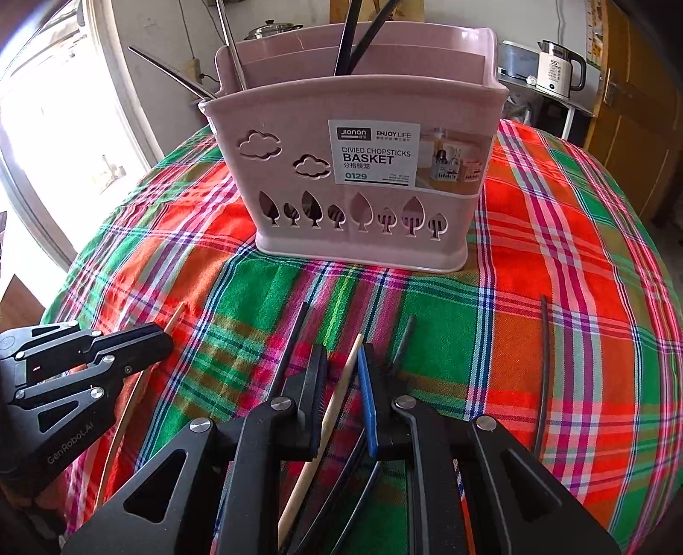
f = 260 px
Which lies at a shorter distance from the camera: the spot at (502,197) or the white sticker @ (410,153)? The white sticker @ (410,153).
Of the two, the pink plastic divided basket @ (363,239) and the chopstick basket @ (363,171), which one is farther back? The pink plastic divided basket.
What's the z-distance of the spot at (329,222) from the camera? A rough figure will do. Say it as you would aloud. Fifteen centimetres.
How far is the spot at (481,113) from where the picture was taken? A rough figure will do. Say it as you would aloud. Seven centimetres.
how far away is the spot at (298,195) from the camera in this shot
A rough figure will do. Say it as you would aloud. Fourteen centimetres.
What distance is the spot at (436,118) from the camera at? A rough figure will do. Say it as you would aloud. Eight centimetres.
The chopstick basket @ (363,171) is how far from the spot at (186,267)? A rough figure will do. Say it as you would aloud. Fifteen centimetres.
Report the depth value at the spot at (186,267). A rough figure will do. Say it as you would aloud. Eighteen centimetres.
